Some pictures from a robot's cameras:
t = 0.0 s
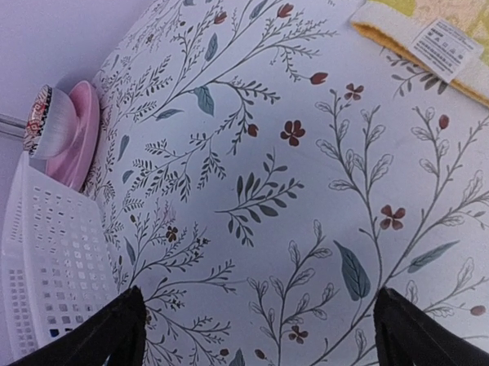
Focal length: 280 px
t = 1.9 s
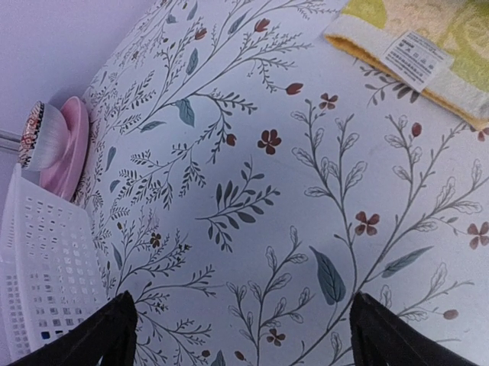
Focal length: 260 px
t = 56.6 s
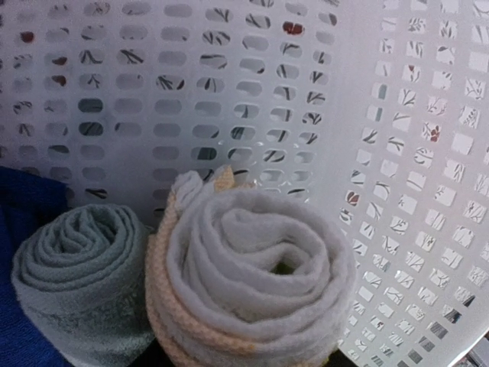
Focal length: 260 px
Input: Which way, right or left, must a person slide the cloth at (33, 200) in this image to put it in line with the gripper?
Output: right
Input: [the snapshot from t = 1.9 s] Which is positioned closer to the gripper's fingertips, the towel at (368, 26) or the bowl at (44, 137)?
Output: the towel
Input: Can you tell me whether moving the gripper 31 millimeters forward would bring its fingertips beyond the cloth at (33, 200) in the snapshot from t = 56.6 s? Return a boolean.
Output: true
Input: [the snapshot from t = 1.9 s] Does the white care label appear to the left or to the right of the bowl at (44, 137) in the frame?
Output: right
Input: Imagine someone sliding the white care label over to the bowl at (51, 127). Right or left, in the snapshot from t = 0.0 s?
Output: left
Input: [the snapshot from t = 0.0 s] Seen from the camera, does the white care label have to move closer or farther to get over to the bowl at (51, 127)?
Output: farther
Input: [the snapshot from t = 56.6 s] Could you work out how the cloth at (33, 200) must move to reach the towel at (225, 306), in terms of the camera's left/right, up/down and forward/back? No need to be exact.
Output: right 86 millimeters, then down 25 millimeters, then back 24 millimeters
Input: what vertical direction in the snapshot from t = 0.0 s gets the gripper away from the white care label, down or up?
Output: down
